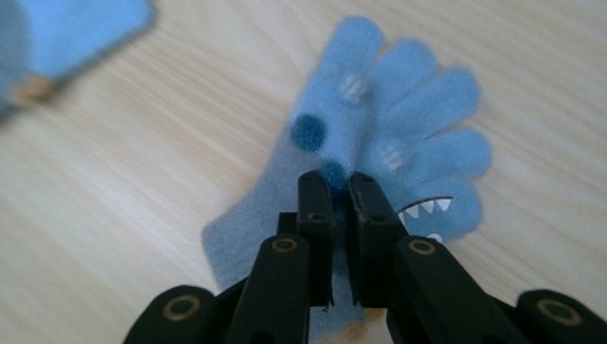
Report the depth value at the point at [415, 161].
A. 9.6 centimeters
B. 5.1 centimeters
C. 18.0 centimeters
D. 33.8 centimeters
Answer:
A
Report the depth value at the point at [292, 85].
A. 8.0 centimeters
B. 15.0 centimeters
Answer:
B
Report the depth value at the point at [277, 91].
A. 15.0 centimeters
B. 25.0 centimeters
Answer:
A
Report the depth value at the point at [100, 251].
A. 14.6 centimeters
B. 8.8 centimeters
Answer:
A
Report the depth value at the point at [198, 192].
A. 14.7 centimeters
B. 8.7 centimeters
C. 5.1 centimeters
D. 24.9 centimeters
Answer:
A
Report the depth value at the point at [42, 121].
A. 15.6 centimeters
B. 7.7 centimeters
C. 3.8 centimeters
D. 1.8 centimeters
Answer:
A
